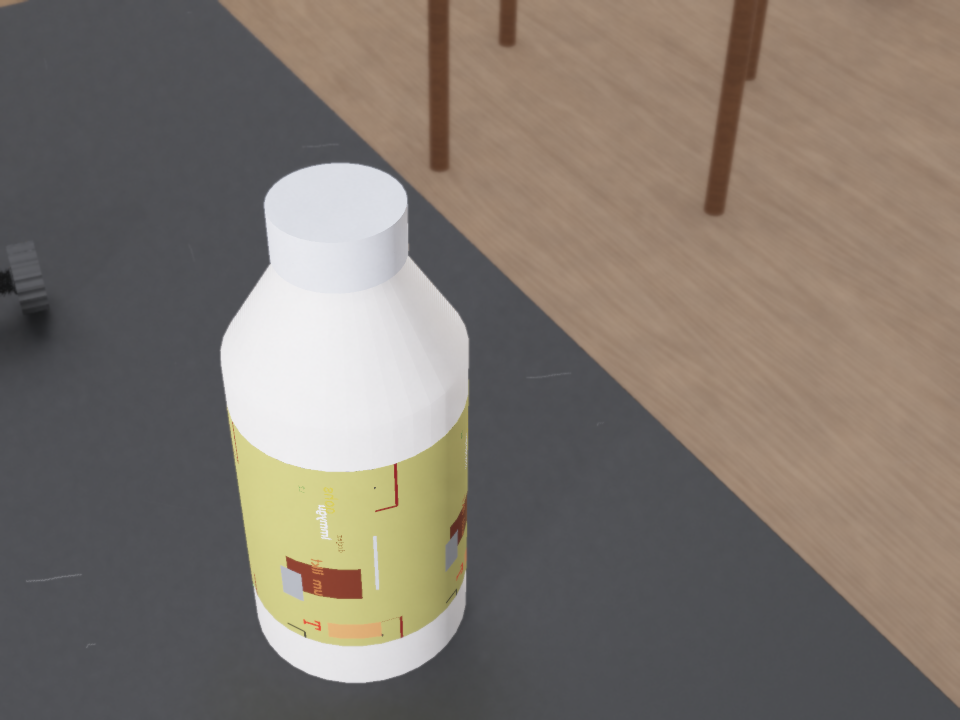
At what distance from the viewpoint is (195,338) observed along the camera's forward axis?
44.9 centimetres

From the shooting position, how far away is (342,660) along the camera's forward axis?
0.339m

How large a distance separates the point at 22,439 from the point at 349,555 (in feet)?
0.488

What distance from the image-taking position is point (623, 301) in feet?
5.349

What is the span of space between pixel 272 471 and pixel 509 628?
0.092 meters

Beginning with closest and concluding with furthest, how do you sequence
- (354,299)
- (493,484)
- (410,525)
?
(354,299), (410,525), (493,484)

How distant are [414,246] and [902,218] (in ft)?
4.650

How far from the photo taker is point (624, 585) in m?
0.371

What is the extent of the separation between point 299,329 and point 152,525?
127mm

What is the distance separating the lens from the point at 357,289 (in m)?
0.280

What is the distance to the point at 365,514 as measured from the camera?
30.5 cm

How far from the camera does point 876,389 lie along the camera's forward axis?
4.967 ft

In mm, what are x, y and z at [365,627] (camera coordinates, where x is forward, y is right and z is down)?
(331, -28, 66)

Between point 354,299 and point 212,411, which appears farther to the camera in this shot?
point 212,411

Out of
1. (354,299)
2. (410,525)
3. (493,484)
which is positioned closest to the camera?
(354,299)

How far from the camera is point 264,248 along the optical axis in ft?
1.604

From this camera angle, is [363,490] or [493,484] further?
[493,484]

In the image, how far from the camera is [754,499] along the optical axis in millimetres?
1381

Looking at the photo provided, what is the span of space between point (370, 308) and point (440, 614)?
97mm

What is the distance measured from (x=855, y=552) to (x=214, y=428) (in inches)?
40.65

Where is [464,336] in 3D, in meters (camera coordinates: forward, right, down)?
(0.309, -0.004, -0.005)

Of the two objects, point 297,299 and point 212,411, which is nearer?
point 297,299

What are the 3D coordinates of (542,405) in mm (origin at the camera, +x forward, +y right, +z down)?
(427, 20, 14)
